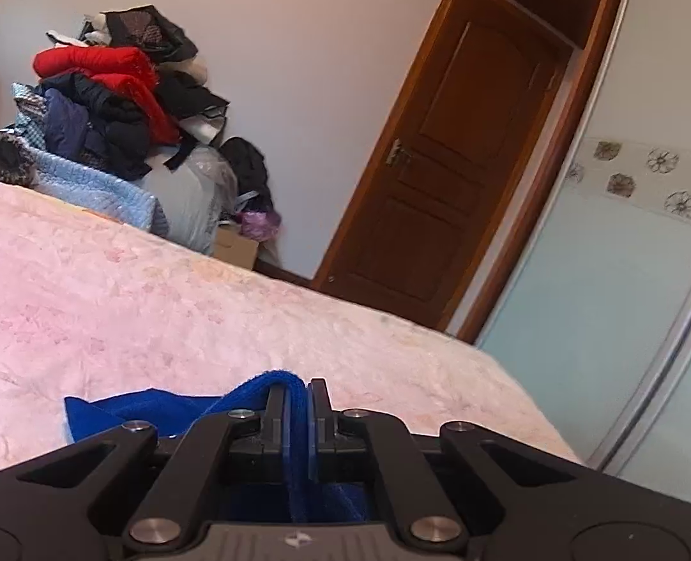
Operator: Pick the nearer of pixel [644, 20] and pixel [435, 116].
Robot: Pixel [644, 20]
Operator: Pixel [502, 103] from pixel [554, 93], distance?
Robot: 37 cm
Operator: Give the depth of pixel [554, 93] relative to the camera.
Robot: 256 cm
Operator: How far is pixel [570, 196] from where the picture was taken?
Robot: 146 cm
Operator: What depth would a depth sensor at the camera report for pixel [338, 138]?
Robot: 252 cm
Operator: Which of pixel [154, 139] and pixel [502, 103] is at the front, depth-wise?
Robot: Pixel [154, 139]
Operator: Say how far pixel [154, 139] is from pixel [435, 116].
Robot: 151 cm
